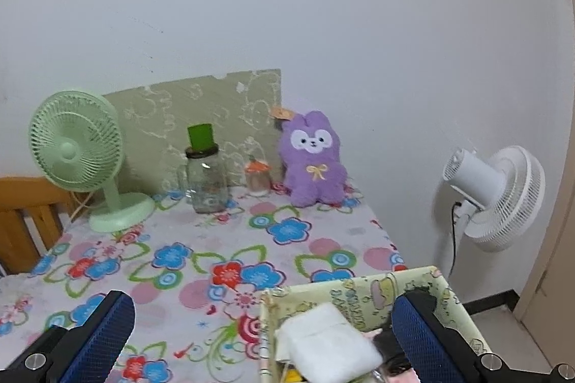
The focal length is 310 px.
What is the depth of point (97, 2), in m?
0.576
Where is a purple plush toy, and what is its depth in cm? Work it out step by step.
Pixel: (308, 145)
Endpoints: (284, 163), (339, 155)
Apparent size = √((339 - 284)² + (163 - 155)²) = 56 px
Real size ≈ 12.3 cm
Distance from the camera = focal length · real size / apparent size = 310 · 12.3 / 56 = 68.1 cm
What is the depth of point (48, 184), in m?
0.750
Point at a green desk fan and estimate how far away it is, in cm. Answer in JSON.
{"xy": [77, 140], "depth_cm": 50.9}
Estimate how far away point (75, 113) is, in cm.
49.0
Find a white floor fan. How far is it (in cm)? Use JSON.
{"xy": [503, 190], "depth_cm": 60.3}
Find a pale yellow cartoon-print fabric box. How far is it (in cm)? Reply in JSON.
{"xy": [365, 300], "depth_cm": 31.4}
